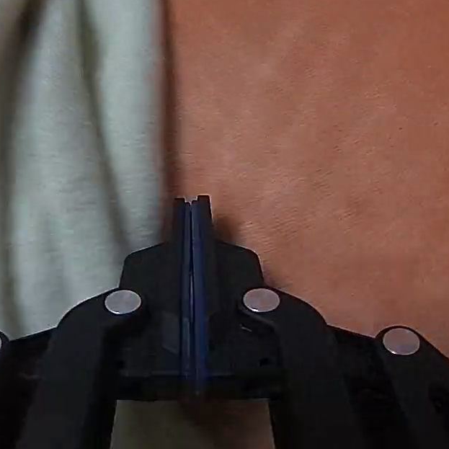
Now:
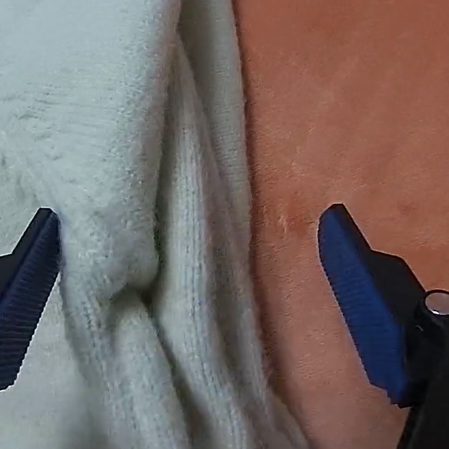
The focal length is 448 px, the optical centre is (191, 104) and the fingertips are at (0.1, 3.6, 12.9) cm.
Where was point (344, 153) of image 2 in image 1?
[282, 137]
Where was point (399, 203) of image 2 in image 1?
[349, 198]
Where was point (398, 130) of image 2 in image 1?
[349, 110]
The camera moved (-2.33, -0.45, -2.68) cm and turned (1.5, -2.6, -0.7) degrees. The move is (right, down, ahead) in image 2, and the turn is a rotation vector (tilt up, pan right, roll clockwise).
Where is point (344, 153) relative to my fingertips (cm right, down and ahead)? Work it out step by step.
In image 1: (282, 137)
Lens distortion: too large to triangulate
Estimated depth ≈ 16.1 cm
Right of the camera ≈ 5.8 cm
Down from the camera ≈ 1.8 cm
From the fingertips = (right, down, depth) - fingertips = (5.8, 1.8, 16.1) - (0.1, 3.6, 12.9) = (5.7, -1.8, 3.2) cm
Between the fingers? no
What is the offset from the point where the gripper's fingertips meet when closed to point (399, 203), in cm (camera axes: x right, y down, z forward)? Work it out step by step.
In image 1: (349, 198)
Lens distortion: too large to triangulate
Estimated depth ≈ 14.4 cm
Right of the camera ≈ 7.4 cm
Down from the camera ≈ 3.5 cm
From the fingertips = (right, down, depth) - fingertips = (7.4, 3.5, 14.4) - (0.1, 3.6, 12.9) = (7.3, -0.1, 1.5) cm
Between the fingers? no
